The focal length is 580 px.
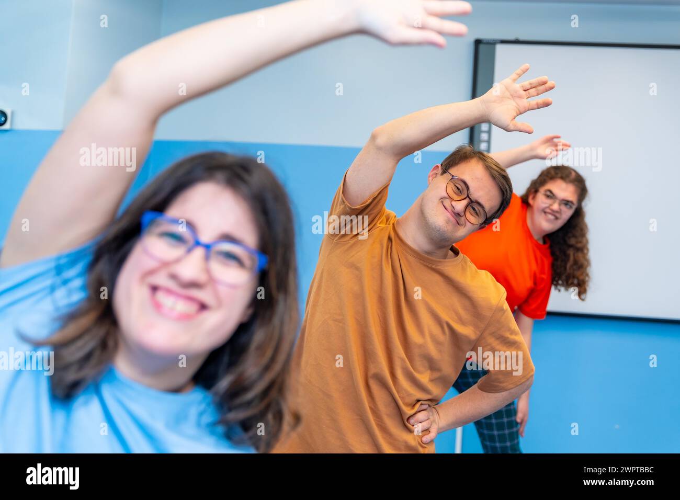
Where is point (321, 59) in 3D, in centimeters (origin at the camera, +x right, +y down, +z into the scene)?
(-8, -90, 272)

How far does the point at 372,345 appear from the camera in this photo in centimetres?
132

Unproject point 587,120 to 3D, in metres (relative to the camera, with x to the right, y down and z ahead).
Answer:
(1.08, -0.57, 2.53)

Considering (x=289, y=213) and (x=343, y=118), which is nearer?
(x=289, y=213)

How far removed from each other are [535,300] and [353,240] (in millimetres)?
1102

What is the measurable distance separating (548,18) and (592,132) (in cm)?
56

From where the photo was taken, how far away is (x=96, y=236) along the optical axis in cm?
83

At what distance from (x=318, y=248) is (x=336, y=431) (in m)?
1.44

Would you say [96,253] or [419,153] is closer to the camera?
[96,253]

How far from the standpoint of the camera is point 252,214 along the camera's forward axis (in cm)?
83

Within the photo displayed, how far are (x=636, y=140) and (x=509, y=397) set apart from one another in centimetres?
155

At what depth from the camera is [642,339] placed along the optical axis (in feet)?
8.26

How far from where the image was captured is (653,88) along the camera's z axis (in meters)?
2.51

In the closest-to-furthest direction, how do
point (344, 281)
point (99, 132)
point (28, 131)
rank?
point (99, 132) → point (344, 281) → point (28, 131)

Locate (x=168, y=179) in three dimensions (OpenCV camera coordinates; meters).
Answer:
(-0.25, -0.10, 0.84)

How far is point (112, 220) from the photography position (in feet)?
2.73

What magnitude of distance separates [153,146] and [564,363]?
215 centimetres

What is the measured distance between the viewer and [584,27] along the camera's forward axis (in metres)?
2.59

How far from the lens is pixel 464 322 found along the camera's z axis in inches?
54.6

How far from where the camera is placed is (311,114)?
2.72m

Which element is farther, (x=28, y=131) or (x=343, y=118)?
(x=343, y=118)

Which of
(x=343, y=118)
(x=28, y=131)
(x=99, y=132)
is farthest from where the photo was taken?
(x=343, y=118)

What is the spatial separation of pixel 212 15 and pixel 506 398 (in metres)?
2.28
